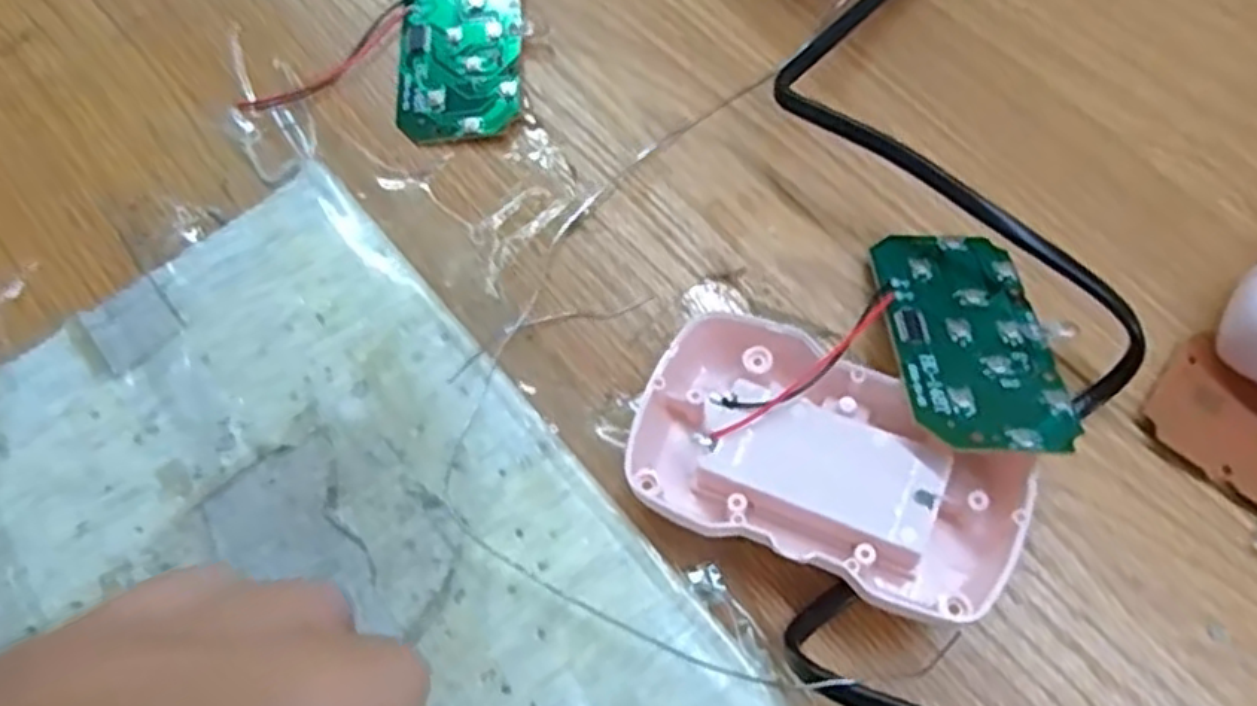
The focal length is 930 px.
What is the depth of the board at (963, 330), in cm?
23.0
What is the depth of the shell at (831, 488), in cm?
22.2
